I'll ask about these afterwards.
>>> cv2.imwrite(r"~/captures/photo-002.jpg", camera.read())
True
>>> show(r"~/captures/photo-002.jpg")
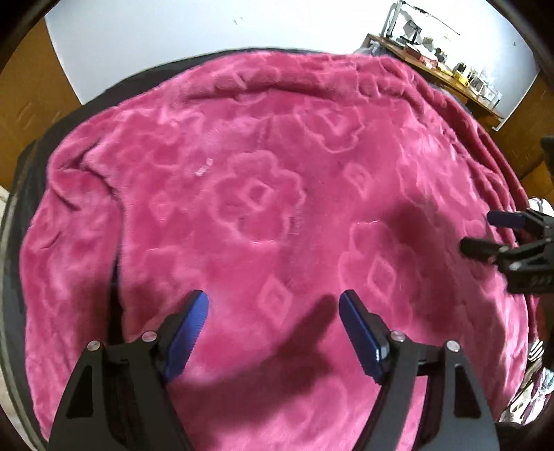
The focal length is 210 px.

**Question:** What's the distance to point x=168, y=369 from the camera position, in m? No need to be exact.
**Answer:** 0.06 m

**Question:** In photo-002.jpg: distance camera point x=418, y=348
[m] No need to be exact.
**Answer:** 0.06 m

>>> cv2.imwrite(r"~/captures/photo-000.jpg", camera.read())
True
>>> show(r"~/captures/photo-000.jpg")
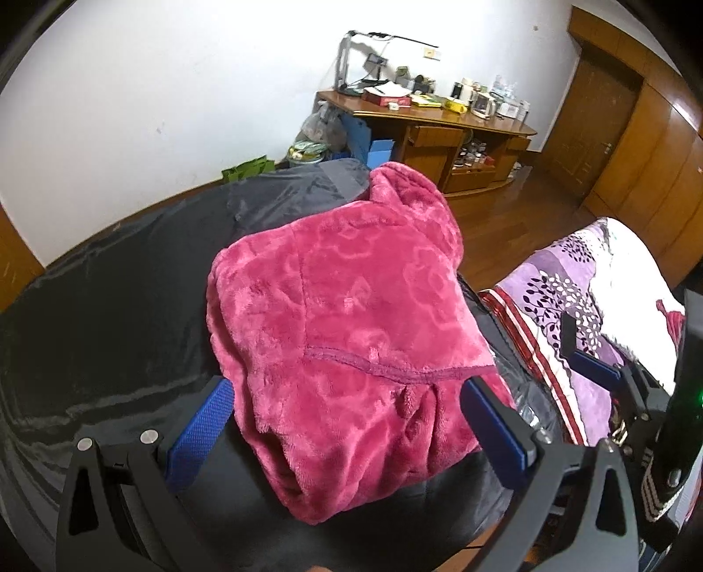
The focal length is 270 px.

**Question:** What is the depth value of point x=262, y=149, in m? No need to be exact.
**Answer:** 1.47 m

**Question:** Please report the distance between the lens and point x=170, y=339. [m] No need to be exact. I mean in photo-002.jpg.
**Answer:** 0.07 m

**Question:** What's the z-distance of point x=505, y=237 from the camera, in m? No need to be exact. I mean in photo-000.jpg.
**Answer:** 1.66 m

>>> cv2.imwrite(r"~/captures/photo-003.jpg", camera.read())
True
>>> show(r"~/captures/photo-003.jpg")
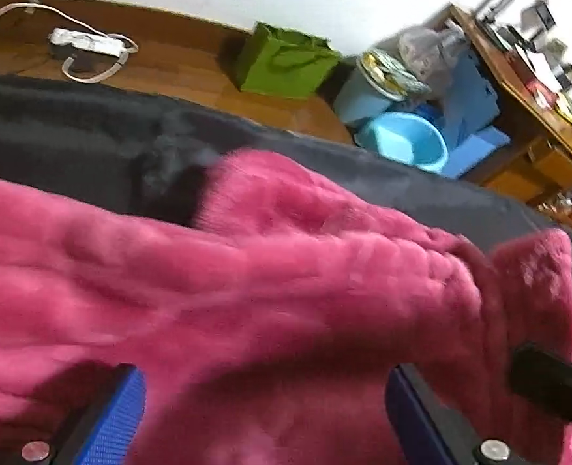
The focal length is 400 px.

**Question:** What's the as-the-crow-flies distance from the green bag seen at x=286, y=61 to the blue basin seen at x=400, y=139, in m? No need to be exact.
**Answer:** 0.54 m

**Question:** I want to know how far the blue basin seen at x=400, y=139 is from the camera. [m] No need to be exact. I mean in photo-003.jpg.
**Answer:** 1.53 m

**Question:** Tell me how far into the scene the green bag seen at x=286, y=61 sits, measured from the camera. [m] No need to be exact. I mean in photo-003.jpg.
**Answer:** 1.37 m

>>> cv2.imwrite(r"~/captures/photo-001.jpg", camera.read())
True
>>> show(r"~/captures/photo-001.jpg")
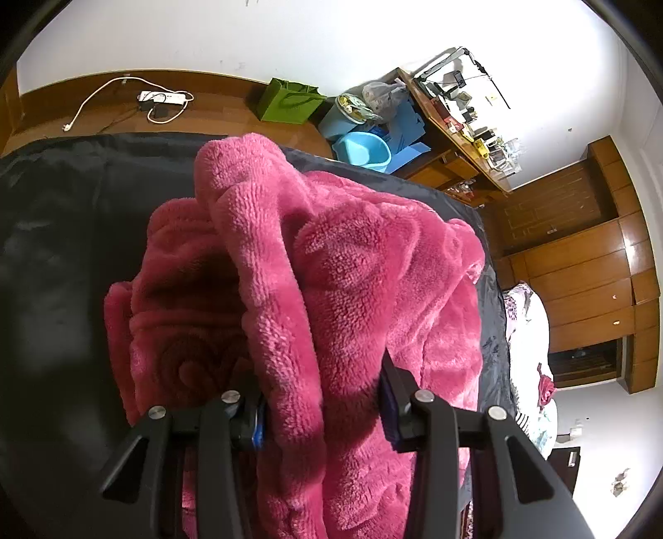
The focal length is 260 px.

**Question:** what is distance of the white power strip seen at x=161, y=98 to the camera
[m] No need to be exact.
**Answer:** 0.87 m

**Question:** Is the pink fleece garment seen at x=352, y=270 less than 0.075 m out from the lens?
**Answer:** no

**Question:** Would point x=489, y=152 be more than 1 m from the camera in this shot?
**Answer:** yes

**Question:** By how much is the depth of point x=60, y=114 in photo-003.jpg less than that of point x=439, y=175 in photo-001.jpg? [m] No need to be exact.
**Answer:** 1.37 m

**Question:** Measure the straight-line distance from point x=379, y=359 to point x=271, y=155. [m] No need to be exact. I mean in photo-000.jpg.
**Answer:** 1.73 m

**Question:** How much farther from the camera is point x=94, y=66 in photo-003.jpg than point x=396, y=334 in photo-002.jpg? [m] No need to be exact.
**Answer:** 1.15 m

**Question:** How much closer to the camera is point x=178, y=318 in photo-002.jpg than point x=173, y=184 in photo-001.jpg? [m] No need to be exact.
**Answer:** 0.11 m

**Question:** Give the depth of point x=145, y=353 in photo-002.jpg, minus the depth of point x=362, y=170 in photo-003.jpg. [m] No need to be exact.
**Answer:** -0.25 m

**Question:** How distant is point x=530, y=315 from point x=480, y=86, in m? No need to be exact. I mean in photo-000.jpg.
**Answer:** 2.09 m

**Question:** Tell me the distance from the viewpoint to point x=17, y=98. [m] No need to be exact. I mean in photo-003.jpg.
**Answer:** 0.20 m

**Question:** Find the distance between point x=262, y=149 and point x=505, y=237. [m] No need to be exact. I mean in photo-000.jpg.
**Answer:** 1.74 m

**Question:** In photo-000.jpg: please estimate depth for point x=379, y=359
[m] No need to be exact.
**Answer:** 0.22 m

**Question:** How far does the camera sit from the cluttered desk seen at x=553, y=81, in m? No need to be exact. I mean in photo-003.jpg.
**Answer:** 1.35 m

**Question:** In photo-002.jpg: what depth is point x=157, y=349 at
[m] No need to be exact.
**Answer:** 0.07 m

